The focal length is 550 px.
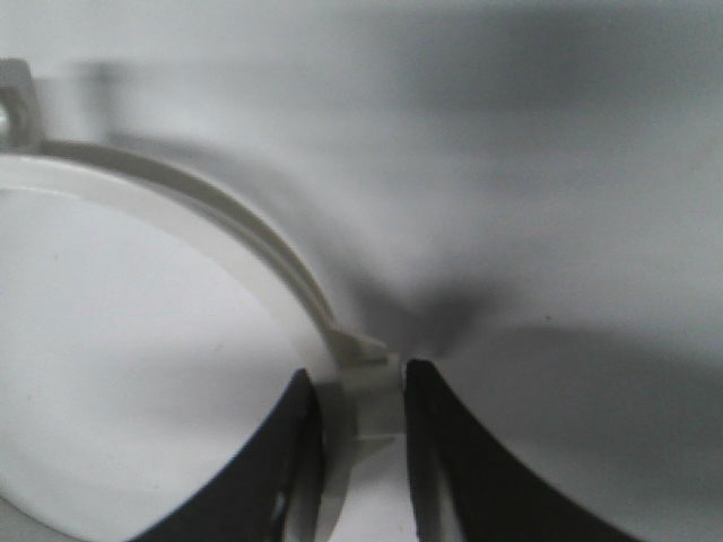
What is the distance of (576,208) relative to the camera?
5.05 inches

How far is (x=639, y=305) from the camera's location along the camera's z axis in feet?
0.429

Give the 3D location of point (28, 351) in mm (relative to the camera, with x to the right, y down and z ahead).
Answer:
(-84, 24, 143)

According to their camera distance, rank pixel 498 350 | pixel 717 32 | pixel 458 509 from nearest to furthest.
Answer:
pixel 458 509, pixel 717 32, pixel 498 350

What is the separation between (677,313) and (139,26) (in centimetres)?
13.8

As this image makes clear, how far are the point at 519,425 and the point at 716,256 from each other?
0.060 meters

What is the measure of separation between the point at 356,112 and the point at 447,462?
7.9cm

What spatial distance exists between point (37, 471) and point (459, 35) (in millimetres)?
155

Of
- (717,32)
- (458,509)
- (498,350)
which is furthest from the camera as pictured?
(498,350)

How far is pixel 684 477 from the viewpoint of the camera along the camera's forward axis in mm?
139

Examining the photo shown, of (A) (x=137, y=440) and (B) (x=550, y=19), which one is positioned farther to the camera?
(A) (x=137, y=440)

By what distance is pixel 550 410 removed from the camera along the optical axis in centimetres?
14.0

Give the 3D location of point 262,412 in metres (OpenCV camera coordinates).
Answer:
(-0.025, 0.040, 0.144)

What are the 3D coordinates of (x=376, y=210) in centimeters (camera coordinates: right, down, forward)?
(0.4, -1.1, 13.2)

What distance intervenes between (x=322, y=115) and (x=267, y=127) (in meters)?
0.013

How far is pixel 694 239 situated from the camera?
4.95 inches

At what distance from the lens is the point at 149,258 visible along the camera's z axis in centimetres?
13.4

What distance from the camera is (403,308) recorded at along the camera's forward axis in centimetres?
13.7

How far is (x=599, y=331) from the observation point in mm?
134

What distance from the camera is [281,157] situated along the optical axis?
5.06 inches

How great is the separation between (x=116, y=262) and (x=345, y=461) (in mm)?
85

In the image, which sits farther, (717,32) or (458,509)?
(717,32)
